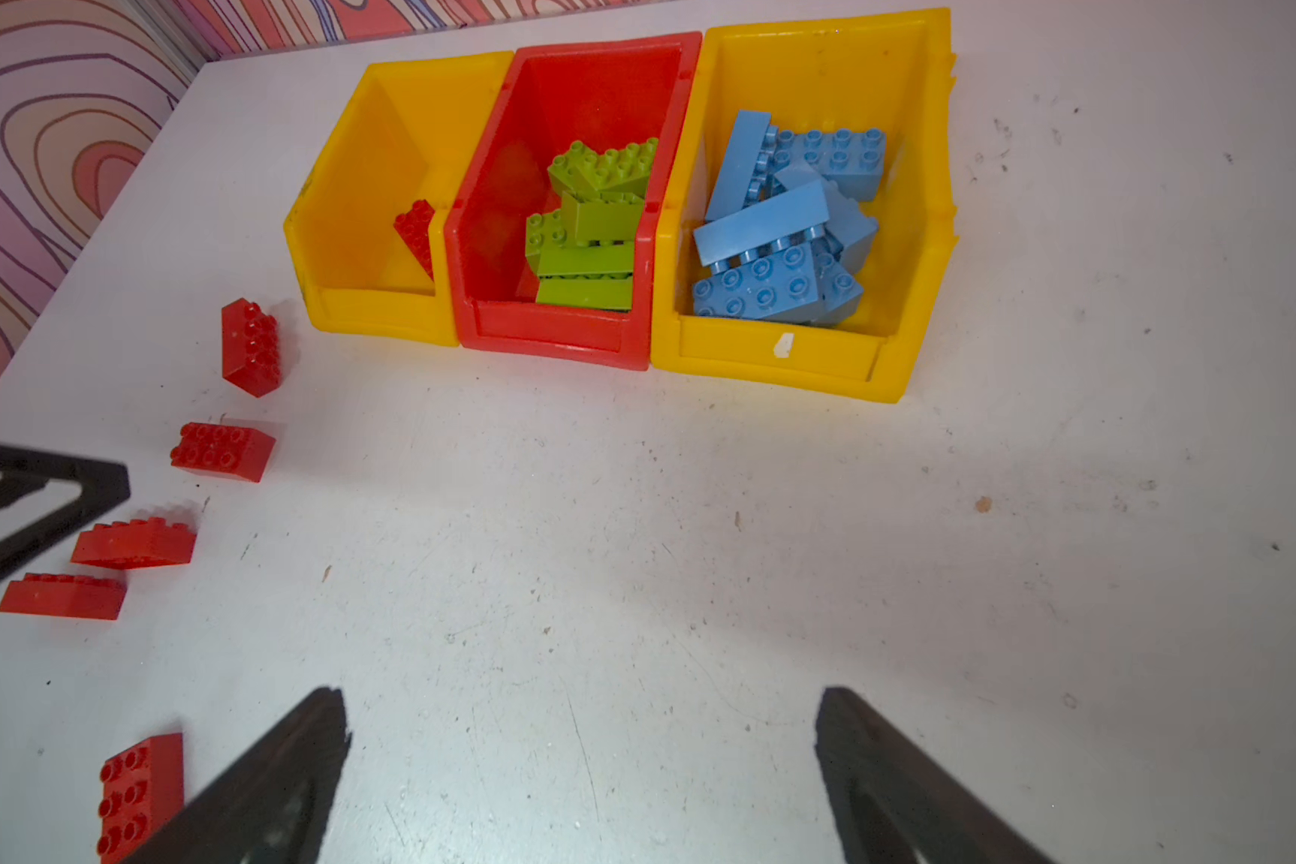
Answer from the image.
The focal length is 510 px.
Input: how far is it the red container at (605, 94) to the lime green lego at (585, 290)
Output: 133 millimetres.
Input: How long is the red container at (605, 94) from one end to the other?
Output: 184 millimetres.
